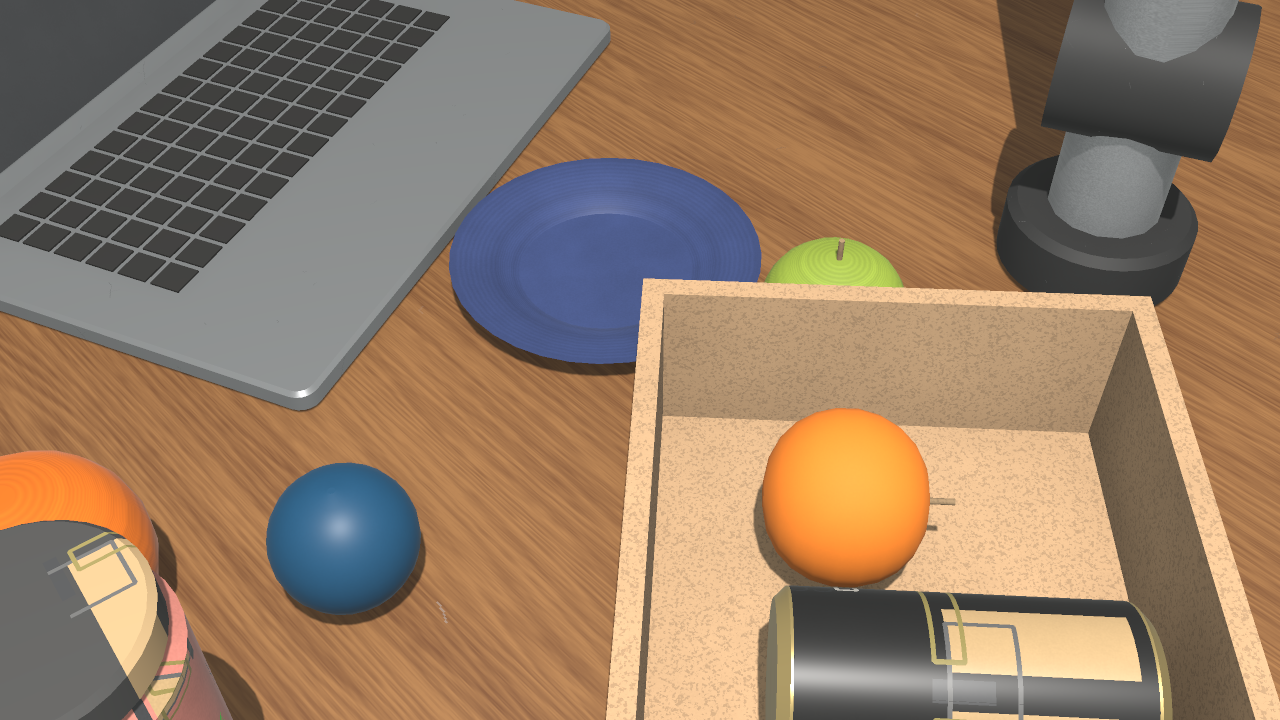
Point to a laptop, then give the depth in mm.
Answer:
[257, 167], 675 mm

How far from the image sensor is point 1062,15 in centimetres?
79.9

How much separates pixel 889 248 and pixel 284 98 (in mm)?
340

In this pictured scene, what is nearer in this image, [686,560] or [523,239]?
[686,560]

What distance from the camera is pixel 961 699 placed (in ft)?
1.316

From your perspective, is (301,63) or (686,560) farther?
(301,63)

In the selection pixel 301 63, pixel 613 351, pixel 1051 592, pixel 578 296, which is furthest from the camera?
pixel 301 63

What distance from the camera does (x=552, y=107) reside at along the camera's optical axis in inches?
28.48

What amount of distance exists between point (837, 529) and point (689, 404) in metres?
0.118

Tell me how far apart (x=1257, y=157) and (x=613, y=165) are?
0.346 meters

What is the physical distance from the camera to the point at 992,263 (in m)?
0.639

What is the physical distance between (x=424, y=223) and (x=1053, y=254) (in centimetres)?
30.1

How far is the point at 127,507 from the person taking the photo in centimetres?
46.3

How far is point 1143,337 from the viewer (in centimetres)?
49.6

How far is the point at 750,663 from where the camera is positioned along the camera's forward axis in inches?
18.87

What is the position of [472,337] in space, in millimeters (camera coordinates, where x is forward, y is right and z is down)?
(604, -78, -10)

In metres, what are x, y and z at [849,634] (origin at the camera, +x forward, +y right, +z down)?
(0.411, 0.066, 0.087)

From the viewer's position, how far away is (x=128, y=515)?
0.461 m
